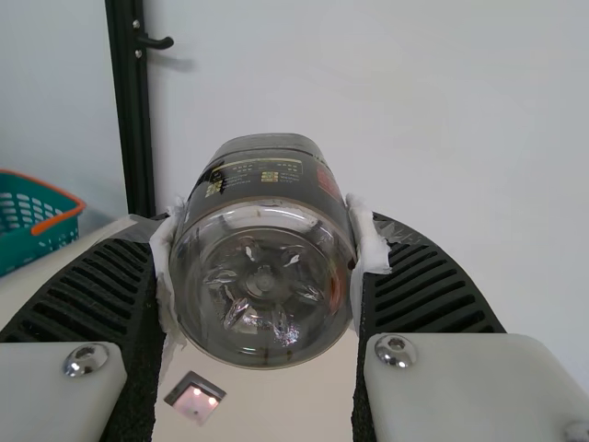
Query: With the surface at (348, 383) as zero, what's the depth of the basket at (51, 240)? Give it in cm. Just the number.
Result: 13.6
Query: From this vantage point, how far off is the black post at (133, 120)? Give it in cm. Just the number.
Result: 64.5
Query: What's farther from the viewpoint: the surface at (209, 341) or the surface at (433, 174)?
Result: surface at (433, 174)
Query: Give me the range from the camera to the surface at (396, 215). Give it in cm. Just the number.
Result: 52.2
